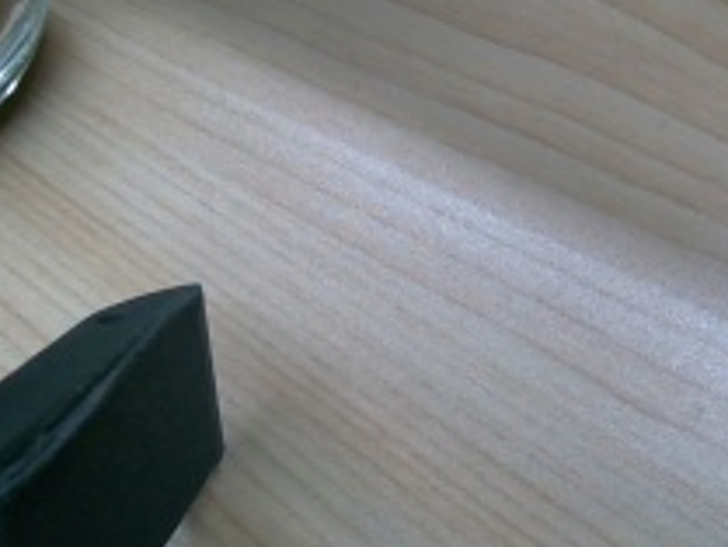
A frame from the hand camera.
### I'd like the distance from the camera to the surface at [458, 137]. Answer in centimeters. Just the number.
12.4

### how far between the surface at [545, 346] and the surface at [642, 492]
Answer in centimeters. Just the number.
2.4

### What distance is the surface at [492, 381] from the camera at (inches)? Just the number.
4.2

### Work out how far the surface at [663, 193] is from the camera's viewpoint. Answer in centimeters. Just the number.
11.4

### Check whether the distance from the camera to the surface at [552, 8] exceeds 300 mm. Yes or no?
no

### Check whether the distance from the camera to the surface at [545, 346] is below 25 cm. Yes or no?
yes

